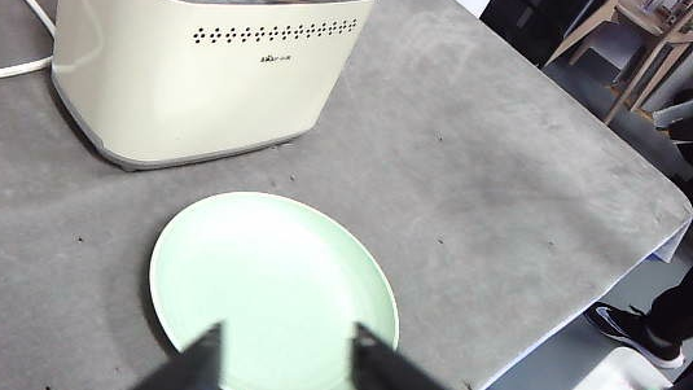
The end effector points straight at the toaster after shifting 3 inches to the left and 1 inch up.
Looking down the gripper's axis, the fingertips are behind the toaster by 13 inches.
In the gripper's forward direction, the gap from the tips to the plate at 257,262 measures 13 inches.
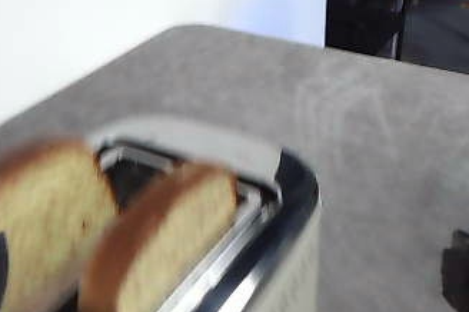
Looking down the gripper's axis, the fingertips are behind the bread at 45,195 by 7 inches.
